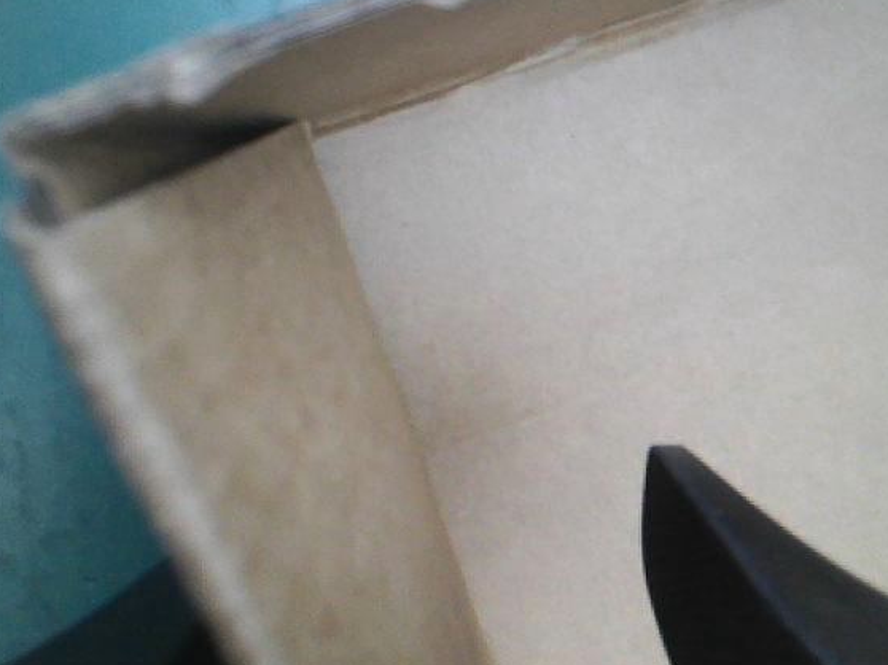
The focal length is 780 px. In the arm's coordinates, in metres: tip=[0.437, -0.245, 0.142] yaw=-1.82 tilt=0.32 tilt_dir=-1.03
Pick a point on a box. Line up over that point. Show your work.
Box: pixel (390, 260)
Spot straight below the gripper: (412, 405)
Gap right in the image ≈ -0.004 m
Gap up in the image ≈ 0.034 m
Image right, in the arm's axes = (cos(yaw), sin(yaw)) = (cos(-1.82), sin(-1.82)) = (-0.247, -0.969)
Image up, in the arm's axes = (-sin(yaw), cos(yaw)) = (0.969, -0.247)
Move = gap right * image right + gap up * image up = -0.004 * (-0.247, -0.969) + 0.034 * (0.969, -0.247) = (0.034, -0.005) m
Target = tip + move = (0.437, -0.245) + (0.034, -0.005) = (0.471, -0.250) m
Distance to move = sqrt(0.034^2 + (-0.005)^2) = 0.034 m
Lined up already (within 0.02 m)? 0.034 >= 0.02, so no
